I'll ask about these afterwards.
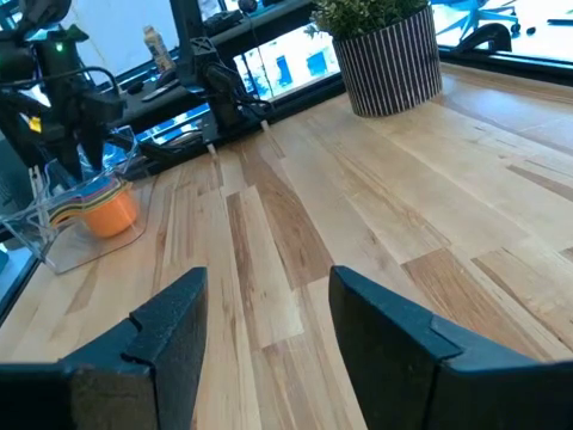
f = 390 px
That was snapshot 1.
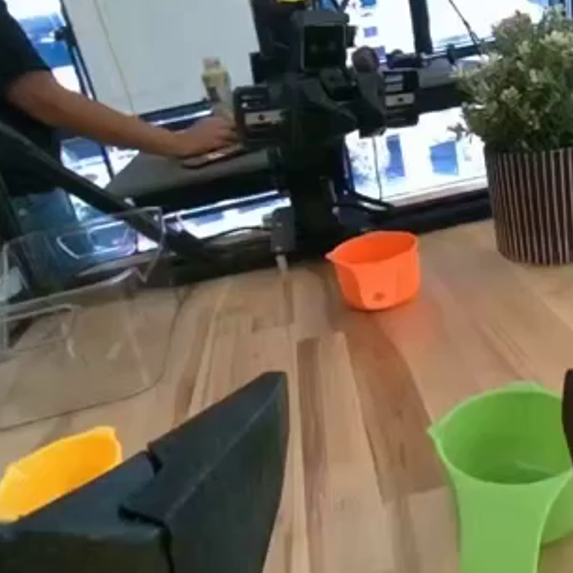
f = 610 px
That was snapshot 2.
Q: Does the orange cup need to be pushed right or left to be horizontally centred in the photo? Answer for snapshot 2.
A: Left
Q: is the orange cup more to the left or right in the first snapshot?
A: Left
